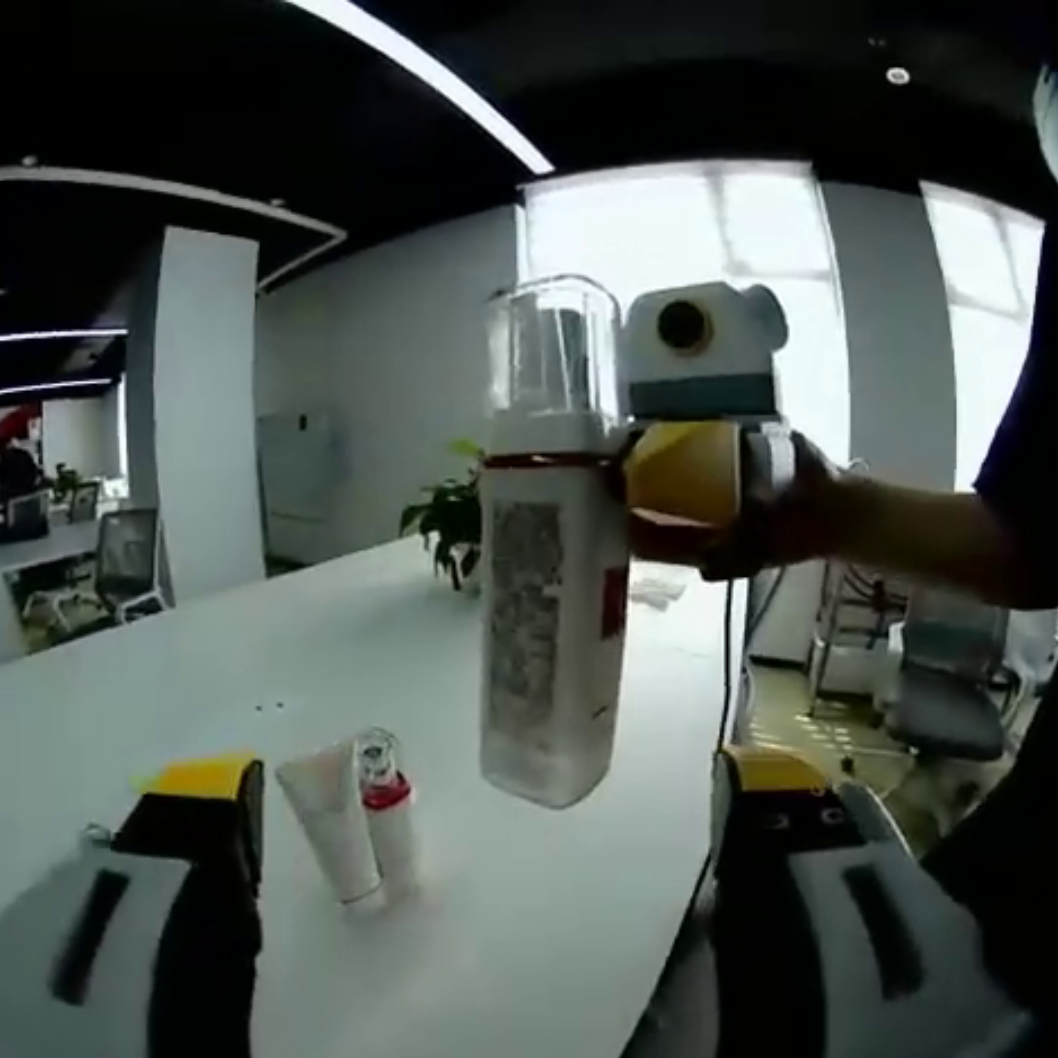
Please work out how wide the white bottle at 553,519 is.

Around 0.030 m, I'd say.

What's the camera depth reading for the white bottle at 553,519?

0.093 m, roughly.

